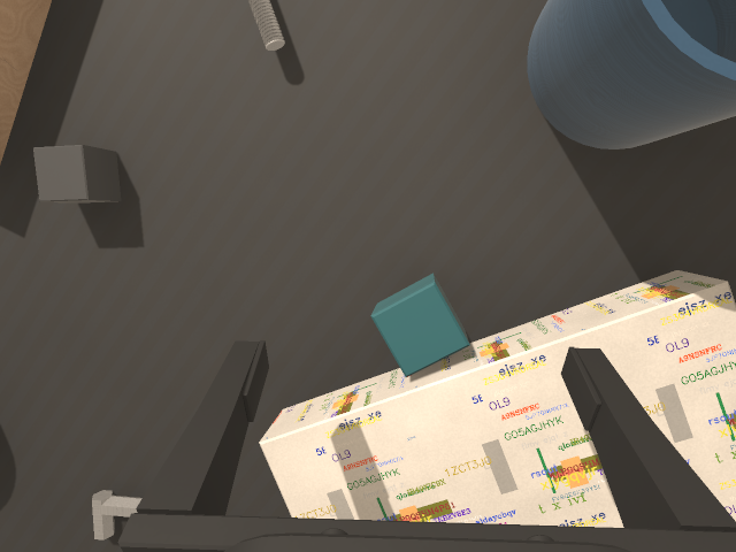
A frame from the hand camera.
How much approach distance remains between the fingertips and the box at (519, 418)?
14 millimetres.
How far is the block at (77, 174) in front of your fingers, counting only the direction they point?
74 millimetres.
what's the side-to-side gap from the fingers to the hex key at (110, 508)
Left by 133 millimetres.
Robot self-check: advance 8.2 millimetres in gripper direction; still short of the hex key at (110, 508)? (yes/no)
Yes.
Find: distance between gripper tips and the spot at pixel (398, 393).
43 millimetres.
